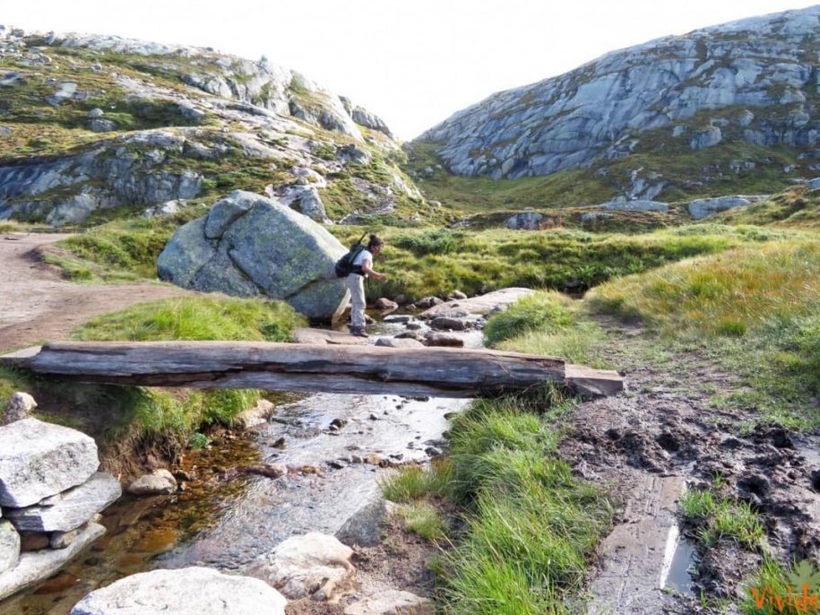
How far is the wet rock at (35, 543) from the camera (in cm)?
543.8
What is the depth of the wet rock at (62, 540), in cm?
557.4
